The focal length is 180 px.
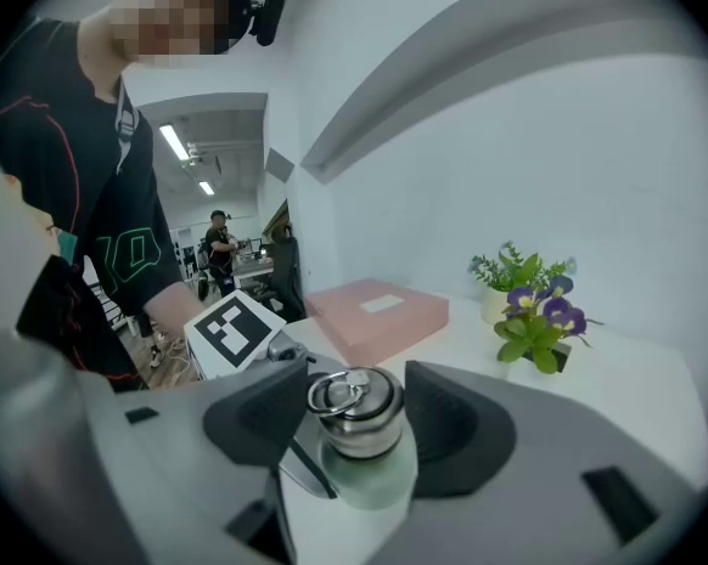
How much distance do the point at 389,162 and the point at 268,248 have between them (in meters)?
2.355

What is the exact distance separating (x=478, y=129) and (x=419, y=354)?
56.8 centimetres

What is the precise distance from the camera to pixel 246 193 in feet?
12.425

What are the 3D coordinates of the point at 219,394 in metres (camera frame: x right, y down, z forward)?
(-0.053, 0.045, 0.058)

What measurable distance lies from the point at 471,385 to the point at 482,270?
41.5cm

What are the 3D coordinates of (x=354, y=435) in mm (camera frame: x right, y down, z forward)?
(1, 100, 101)

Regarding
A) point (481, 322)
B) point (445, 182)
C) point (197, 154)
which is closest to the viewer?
point (481, 322)

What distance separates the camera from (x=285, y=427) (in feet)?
0.262

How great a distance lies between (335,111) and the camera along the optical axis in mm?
566

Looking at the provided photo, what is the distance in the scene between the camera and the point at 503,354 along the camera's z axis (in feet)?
0.518

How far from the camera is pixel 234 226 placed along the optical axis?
390.3 centimetres

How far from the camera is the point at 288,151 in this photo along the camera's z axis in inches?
38.45

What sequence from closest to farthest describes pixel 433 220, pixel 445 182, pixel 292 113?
pixel 445 182, pixel 433 220, pixel 292 113

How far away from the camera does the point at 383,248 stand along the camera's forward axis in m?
0.803

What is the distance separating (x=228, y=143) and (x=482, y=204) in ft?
11.590

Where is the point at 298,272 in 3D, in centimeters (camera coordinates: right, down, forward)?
(-45.8, -7.8, 147.5)

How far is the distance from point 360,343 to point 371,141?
31.98 inches

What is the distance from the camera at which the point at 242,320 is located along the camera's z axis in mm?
155

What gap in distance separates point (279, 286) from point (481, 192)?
1.516 m

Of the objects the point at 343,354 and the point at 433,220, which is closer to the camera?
the point at 343,354

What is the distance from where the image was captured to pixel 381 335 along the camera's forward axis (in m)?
0.301

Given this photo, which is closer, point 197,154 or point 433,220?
point 433,220

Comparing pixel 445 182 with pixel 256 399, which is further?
pixel 445 182
